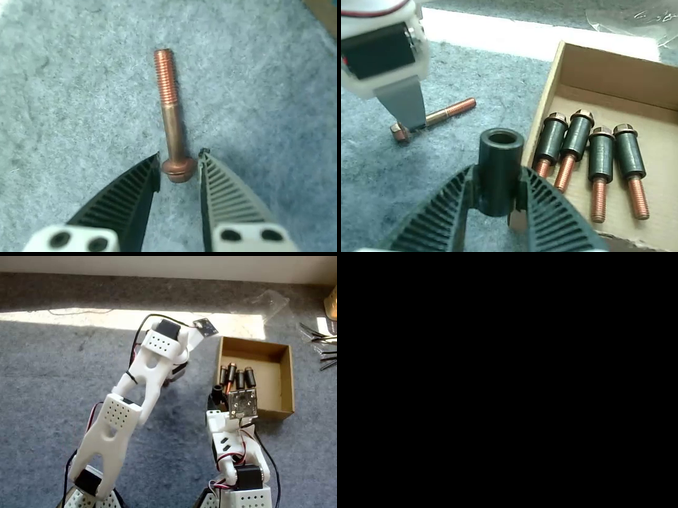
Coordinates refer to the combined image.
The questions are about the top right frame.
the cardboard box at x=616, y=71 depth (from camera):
10 in
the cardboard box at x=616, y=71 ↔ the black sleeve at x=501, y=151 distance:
7 in
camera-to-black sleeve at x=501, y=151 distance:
4 in
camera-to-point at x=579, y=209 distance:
8 in
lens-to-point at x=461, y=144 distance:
9 in
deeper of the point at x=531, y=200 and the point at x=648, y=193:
The point at x=648, y=193
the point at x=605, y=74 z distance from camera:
10 in
